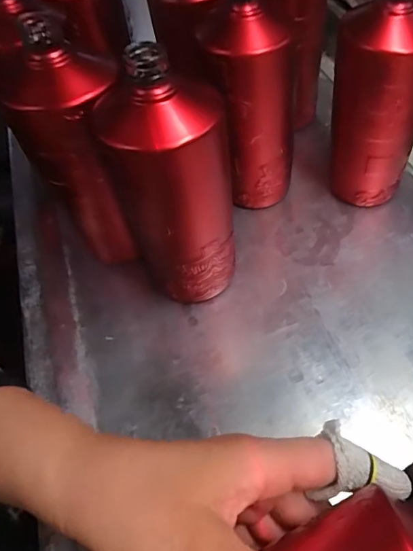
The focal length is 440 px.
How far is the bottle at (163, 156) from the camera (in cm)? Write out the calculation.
Edges: (131, 44), (222, 292)
Physical size ≈ 19.5 cm
Size in pixels = √((222 − 131)² + (292 − 44)²) = 264 px
Depth = focal length × physical size / size in pixels = 440 × 19.5 / 264 = 32.5 cm
